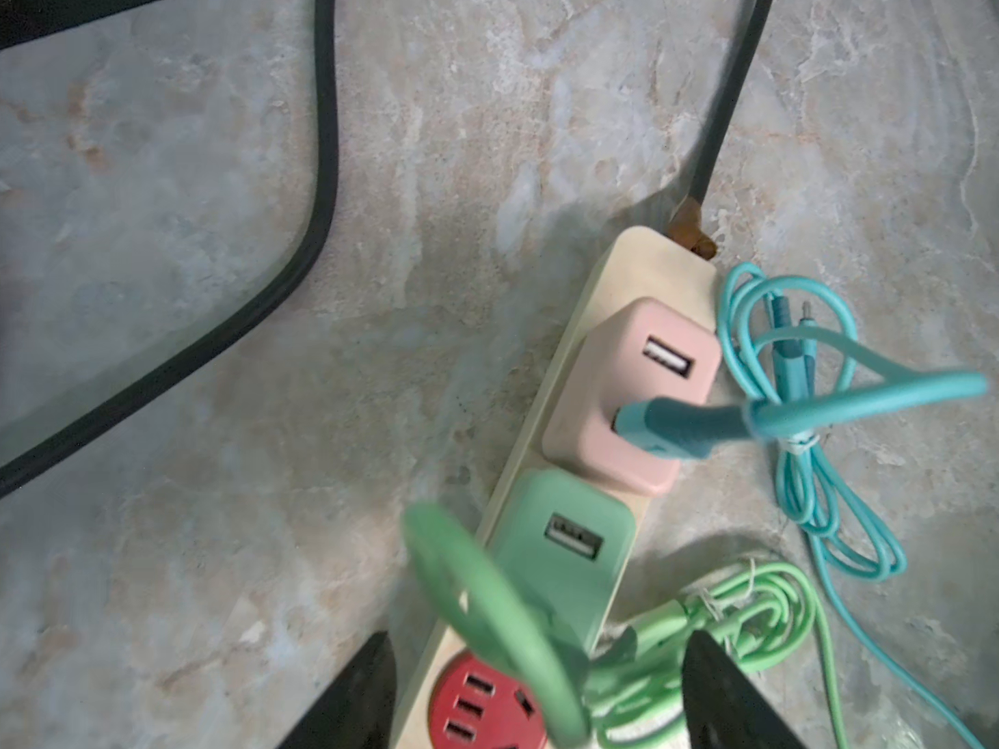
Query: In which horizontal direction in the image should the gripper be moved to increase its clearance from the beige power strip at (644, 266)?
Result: left
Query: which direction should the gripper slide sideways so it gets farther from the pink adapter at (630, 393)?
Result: left
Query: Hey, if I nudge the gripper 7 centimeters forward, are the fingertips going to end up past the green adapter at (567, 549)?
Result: Yes
